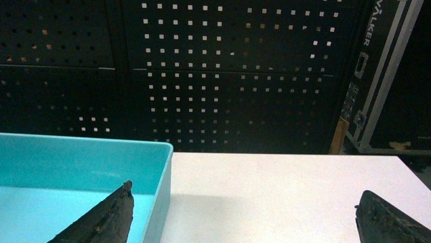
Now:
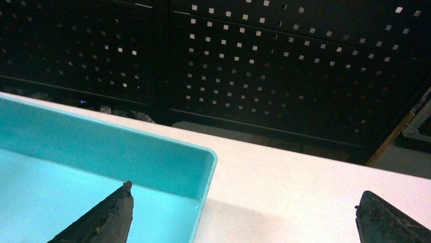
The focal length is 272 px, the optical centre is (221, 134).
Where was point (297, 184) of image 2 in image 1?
[248, 173]
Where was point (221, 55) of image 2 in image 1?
[178, 99]
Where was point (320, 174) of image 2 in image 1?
[267, 163]
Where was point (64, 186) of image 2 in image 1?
[50, 203]
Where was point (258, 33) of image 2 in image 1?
[203, 75]
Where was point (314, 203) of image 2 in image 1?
[263, 184]
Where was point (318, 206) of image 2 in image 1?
[267, 185]
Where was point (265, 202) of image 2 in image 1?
[223, 189]
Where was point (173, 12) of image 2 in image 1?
[132, 70]
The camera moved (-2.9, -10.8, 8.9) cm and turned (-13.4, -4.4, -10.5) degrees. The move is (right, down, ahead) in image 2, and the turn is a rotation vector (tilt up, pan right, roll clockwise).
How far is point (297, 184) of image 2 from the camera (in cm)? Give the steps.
Same point in image 1: (248, 173)
Lens distortion: small
Corrected for the turn = (248, 173) rotated by (13.4, 4.4, 10.5) degrees = (267, 116)
Parallax in y = 116 - 184 = -68 px
Pixels from centre = 116 - 134 = -18 px
Depth = (focal length × move down - pixels from centre × move ahead) / parallax = (272 × (-10.8) - (-18) × 8.9) / (-68) = (-2937.6 - (-160.2)) / (-68) = -2777.4 / (-68) = 40.8 cm
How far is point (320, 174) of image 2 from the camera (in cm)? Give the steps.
Same point in image 1: (267, 163)
Lens distortion: small
Corrected for the turn = (267, 163) rotated by (13.4, 4.4, 10.5) degrees = (288, 109)
Parallax in y = 109 - 174 = -65 px
Pixels from centre = 109 - 134 = -25 px
Depth = (focal length × move down - pixels from centre × move ahead) / parallax = (272 × (-10.8) - (-25) × 8.9) / (-65) = (-2937.6 - (-222.5)) / (-65) = -2715.1 / (-65) = 41.8 cm
